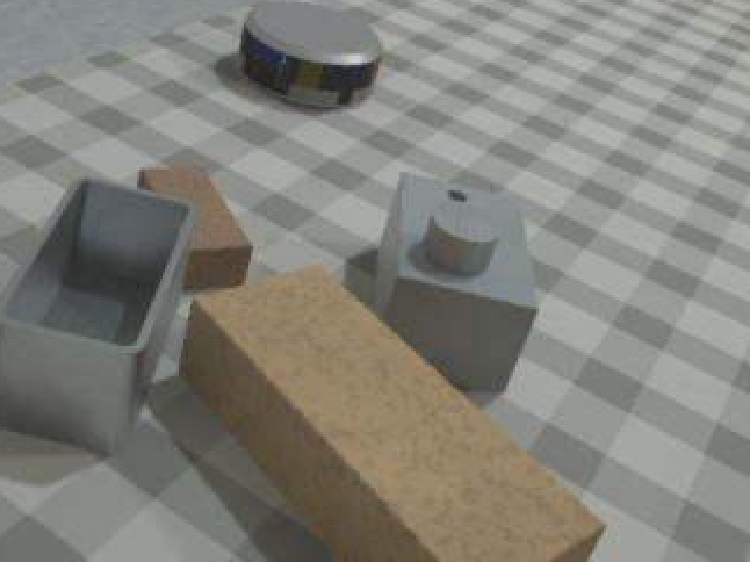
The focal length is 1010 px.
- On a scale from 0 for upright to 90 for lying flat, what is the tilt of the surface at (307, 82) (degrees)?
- 0°.
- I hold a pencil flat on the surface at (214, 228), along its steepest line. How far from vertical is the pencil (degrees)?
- 90°.
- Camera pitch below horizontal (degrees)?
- 34°.
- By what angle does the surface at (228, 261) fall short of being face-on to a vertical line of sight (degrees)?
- 89°.
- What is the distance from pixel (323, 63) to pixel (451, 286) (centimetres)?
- 22 cm.
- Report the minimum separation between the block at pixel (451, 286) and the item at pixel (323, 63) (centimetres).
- 14 cm.
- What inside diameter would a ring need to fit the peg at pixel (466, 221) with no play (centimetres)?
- 3 cm.
